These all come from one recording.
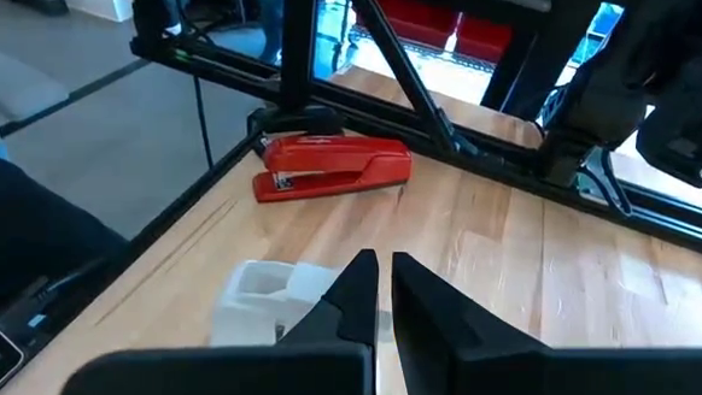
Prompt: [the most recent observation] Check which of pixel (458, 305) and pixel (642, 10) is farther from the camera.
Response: pixel (642, 10)

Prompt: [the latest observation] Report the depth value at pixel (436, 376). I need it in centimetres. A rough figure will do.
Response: 7

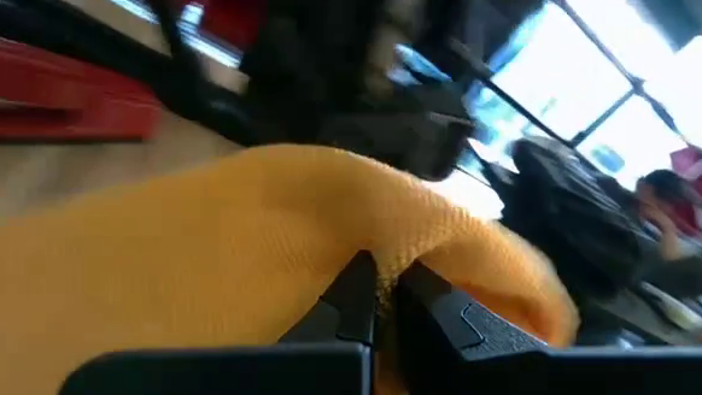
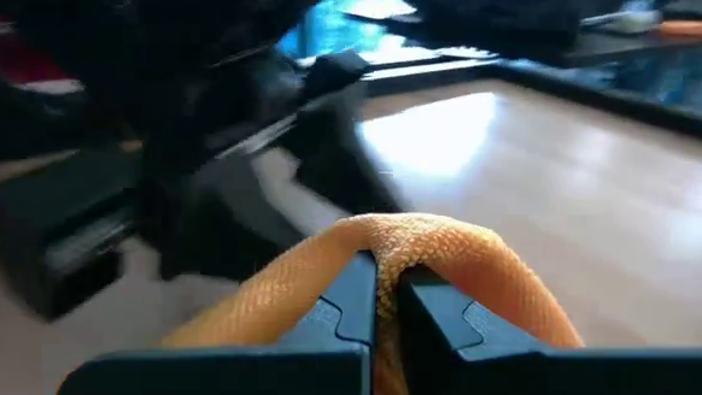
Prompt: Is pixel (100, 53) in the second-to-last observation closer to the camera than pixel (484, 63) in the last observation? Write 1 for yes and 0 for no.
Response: 1

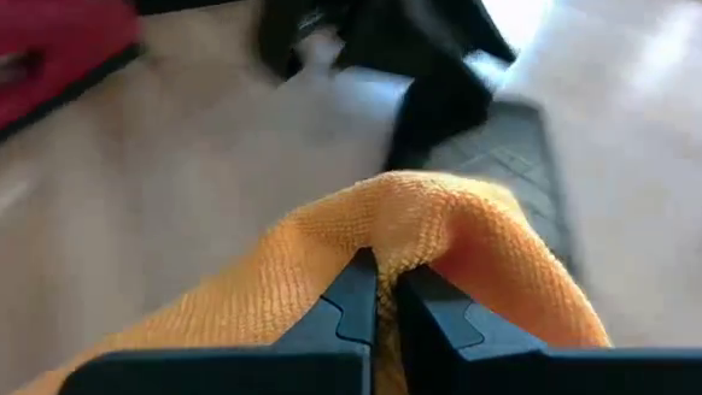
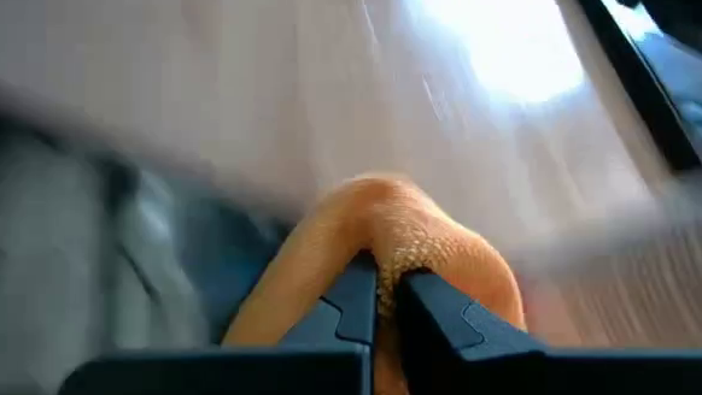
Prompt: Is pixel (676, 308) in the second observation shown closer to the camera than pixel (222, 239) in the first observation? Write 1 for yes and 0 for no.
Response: 0

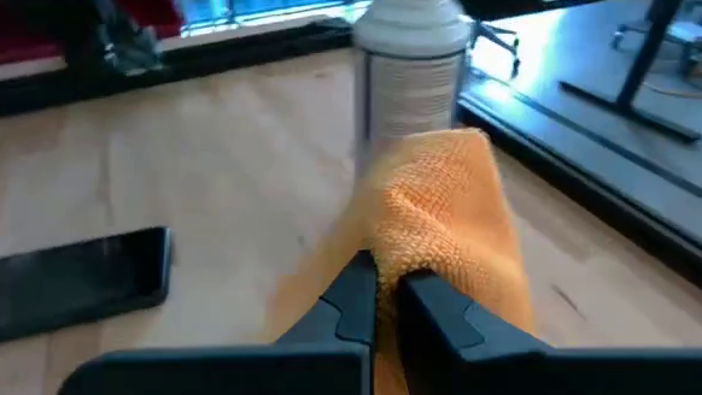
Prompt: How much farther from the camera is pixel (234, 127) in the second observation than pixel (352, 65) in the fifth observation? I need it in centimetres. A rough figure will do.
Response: 21

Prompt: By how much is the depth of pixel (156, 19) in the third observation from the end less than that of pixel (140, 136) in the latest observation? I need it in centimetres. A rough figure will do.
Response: 20

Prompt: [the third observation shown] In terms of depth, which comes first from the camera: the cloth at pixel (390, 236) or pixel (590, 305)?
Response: cloth at pixel (390, 236)

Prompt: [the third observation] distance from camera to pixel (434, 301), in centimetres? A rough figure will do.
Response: 7

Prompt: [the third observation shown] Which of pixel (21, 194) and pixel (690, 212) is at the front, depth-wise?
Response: pixel (21, 194)

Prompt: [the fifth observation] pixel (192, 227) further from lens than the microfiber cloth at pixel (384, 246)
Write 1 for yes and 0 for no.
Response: 1

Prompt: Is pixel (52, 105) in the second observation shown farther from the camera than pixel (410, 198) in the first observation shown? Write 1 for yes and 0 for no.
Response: 0

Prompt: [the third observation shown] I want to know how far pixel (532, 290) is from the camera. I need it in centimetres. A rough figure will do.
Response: 10

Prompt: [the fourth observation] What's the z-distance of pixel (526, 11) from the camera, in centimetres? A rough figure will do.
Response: 25

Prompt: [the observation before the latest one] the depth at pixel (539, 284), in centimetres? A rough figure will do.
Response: 19

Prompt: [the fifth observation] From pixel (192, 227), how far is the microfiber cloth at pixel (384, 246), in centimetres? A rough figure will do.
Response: 7

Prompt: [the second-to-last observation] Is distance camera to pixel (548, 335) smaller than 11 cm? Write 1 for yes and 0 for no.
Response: 0

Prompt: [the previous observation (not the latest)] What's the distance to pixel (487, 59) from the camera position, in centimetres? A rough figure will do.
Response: 29

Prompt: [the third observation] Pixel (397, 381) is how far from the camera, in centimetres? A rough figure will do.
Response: 9

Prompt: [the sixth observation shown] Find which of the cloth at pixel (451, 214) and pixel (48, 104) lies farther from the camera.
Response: pixel (48, 104)

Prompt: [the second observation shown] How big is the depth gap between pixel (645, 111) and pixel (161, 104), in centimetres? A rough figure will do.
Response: 258

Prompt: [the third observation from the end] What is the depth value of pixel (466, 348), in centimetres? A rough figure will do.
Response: 6

